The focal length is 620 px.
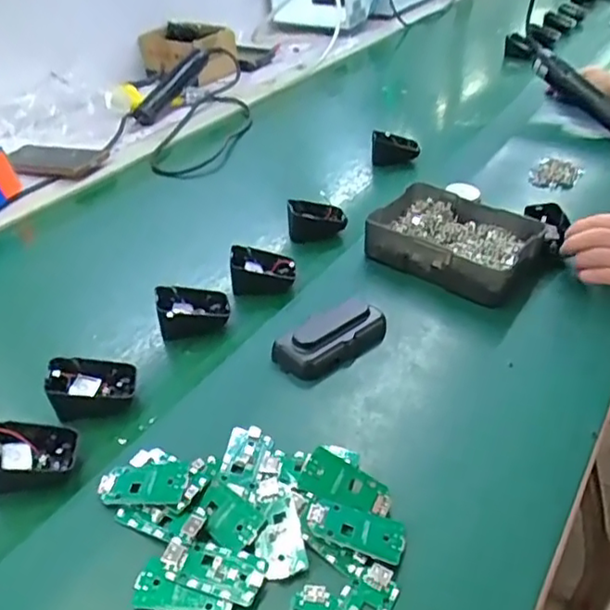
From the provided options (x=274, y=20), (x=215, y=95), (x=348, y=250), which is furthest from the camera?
(x=274, y=20)

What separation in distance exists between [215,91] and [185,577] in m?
0.993

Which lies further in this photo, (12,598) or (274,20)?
(274,20)

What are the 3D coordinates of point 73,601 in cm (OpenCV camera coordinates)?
(-14.1, 18.1, 37.7)

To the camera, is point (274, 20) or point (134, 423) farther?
point (274, 20)

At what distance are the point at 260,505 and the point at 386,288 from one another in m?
0.297

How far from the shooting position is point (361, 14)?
59.31 inches

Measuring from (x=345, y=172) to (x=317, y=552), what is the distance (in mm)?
587

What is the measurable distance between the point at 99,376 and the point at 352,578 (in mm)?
265

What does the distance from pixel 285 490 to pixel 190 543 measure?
0.071 m

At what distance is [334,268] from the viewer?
67.8cm

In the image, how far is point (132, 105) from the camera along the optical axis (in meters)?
1.030

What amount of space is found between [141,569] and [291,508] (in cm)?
10.2

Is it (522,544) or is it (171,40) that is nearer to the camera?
(522,544)

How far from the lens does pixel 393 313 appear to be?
0.601 m

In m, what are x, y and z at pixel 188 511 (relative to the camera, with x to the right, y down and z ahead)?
(-0.078, 0.138, 0.414)

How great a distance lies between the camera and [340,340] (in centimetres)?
53.5

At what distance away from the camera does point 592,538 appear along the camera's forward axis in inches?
38.42

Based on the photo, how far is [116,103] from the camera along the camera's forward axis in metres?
1.026

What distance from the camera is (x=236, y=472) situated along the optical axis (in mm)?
445

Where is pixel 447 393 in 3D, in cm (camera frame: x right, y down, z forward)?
(12.2, 7.6, 52.9)

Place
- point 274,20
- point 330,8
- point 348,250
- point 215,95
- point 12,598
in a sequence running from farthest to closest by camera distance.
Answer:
point 274,20 → point 330,8 → point 215,95 → point 348,250 → point 12,598

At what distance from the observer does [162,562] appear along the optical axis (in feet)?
1.268
